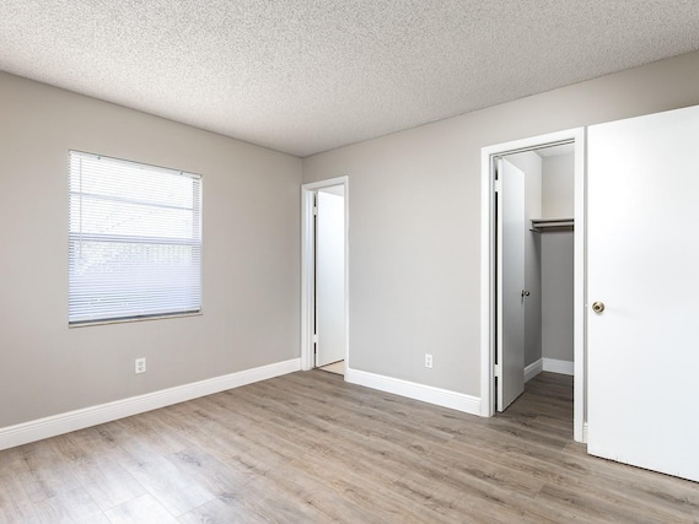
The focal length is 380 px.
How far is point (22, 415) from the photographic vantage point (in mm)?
2668

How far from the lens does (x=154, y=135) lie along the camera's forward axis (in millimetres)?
3341

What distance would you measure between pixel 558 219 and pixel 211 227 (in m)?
3.63

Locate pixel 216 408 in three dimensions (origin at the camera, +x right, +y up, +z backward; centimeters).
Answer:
(-114, -126, -331)

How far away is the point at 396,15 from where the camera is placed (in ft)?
6.40

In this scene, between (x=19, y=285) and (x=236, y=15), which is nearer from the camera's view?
(x=236, y=15)

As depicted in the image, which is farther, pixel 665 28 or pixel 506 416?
pixel 506 416

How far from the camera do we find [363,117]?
331 centimetres

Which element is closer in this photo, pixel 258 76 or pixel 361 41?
pixel 361 41

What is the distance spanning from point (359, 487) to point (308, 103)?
8.88 ft

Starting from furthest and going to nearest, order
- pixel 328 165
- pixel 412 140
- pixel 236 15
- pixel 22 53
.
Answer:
pixel 328 165, pixel 412 140, pixel 22 53, pixel 236 15

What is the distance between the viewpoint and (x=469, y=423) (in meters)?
2.87

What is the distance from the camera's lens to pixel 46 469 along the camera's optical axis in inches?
91.9

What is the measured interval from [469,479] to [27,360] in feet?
9.87

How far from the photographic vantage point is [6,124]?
263 cm

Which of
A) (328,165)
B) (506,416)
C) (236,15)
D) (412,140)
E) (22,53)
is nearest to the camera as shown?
(236,15)

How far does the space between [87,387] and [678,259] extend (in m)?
4.05

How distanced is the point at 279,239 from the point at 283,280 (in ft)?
1.53

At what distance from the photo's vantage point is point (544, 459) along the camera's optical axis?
91.0 inches

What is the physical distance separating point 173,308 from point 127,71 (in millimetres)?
1922

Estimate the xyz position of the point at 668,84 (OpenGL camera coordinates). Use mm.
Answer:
(1975, 1101, -2265)

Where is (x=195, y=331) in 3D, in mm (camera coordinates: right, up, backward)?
(-1436, -657, -3617)

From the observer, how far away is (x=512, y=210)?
331 cm
